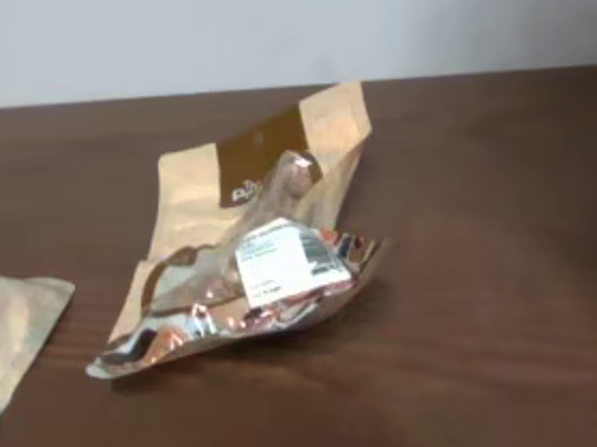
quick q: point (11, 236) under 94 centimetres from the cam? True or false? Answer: True.
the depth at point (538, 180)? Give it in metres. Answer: 0.46 metres.
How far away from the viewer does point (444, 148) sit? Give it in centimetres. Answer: 51 centimetres.
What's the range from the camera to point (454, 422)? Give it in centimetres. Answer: 31 centimetres.
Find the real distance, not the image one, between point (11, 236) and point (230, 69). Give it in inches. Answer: 10 inches.
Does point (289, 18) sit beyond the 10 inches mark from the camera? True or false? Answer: True.
